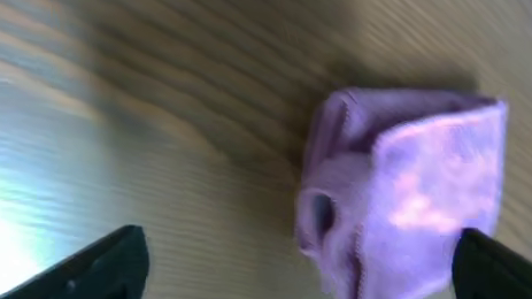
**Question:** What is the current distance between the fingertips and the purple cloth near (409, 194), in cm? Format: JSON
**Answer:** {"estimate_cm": 13}

